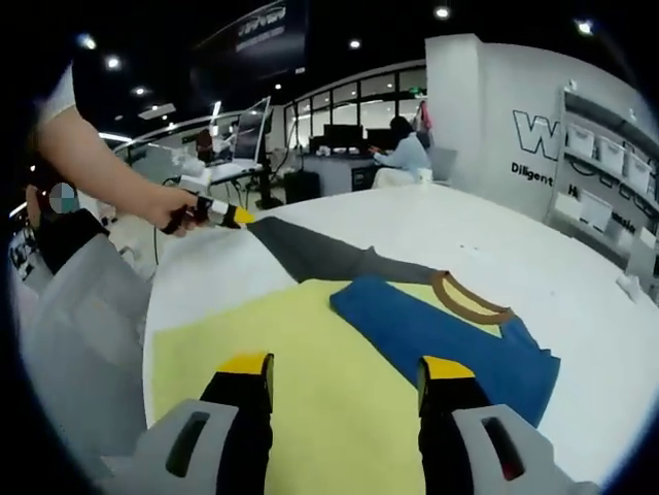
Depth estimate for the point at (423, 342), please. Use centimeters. Roughly 21.8 centimeters
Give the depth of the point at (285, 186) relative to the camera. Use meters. Roughly 2.724 meters
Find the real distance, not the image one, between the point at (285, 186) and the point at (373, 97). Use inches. Roughly 106.3 inches
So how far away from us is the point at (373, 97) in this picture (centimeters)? Roughly 343.2 centimeters
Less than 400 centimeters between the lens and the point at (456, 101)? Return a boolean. True
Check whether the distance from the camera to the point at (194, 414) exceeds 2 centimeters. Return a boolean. True
